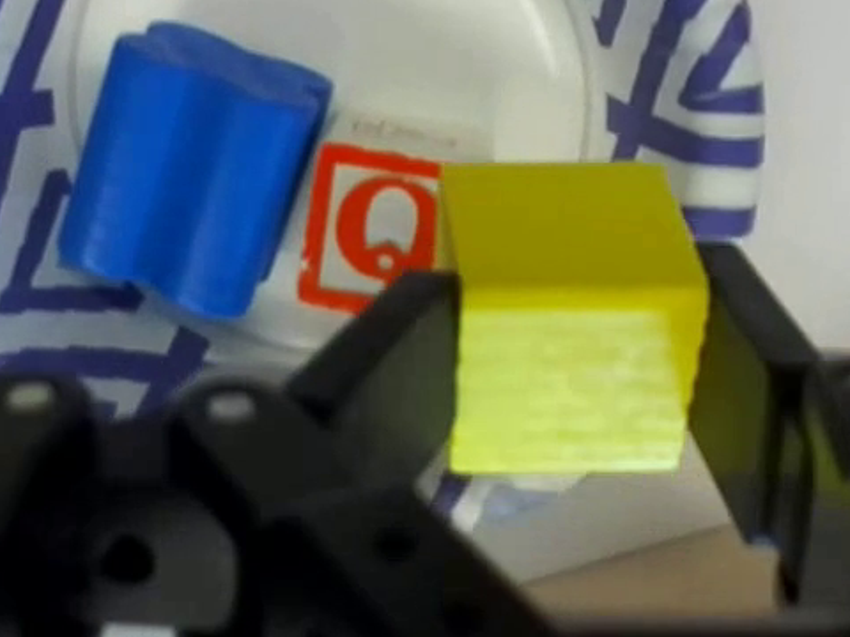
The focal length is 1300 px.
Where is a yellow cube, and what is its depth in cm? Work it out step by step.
Location: (565, 245)
Edges: (572, 165), (577, 473)
Span in pixels = sqrt((577 - 572)^2 + (473 - 165)^2) = 308 px
Actual span: about 4.0 cm
Distance from the camera = focal length * actual span / span in pixels = 1300 * 4.0 / 308 = 16.9 cm
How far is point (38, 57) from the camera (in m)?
0.24
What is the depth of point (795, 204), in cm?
24.3
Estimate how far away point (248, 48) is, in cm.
24.7
